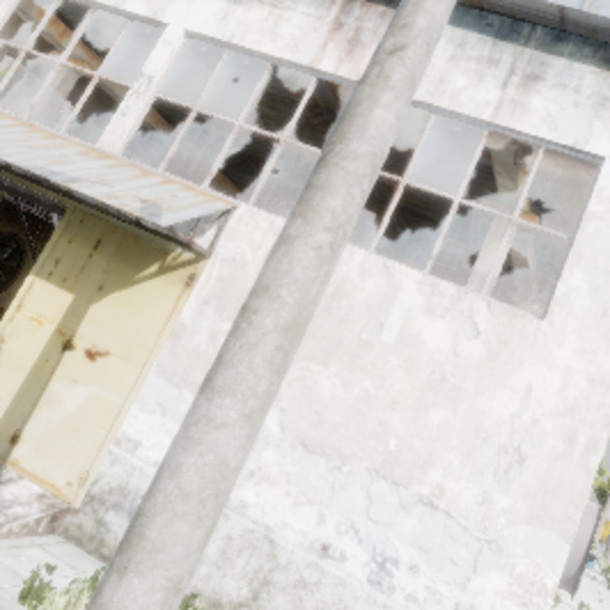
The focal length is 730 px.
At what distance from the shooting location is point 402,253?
34.0 m

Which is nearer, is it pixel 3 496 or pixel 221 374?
pixel 221 374

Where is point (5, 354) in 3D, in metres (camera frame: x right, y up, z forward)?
(-4.63, -0.65, 12.63)

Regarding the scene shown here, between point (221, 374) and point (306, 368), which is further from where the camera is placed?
point (306, 368)

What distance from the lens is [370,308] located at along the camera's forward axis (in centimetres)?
1087

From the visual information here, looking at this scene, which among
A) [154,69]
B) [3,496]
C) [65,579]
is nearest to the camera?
[65,579]

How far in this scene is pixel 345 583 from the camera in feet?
33.3

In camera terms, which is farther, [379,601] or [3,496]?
[3,496]

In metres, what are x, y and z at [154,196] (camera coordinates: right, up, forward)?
(-2.22, 1.72, 11.40)

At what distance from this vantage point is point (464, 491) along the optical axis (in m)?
9.90

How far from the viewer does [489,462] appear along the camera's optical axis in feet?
32.4

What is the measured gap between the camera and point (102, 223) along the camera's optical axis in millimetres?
12673

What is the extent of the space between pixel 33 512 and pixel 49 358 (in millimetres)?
2335

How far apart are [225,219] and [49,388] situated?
3.69 metres

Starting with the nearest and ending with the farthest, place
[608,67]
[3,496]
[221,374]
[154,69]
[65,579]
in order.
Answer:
[221,374], [65,579], [608,67], [3,496], [154,69]

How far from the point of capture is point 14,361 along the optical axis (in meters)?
12.5

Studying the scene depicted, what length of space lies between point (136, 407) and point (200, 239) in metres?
2.66

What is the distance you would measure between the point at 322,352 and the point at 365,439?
138 cm

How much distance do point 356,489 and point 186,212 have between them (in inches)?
181

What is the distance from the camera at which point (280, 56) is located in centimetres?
1239

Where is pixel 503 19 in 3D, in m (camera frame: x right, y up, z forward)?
(3.27, 4.71, 11.22)

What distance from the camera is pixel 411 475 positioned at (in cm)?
1017

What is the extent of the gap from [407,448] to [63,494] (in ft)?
16.7
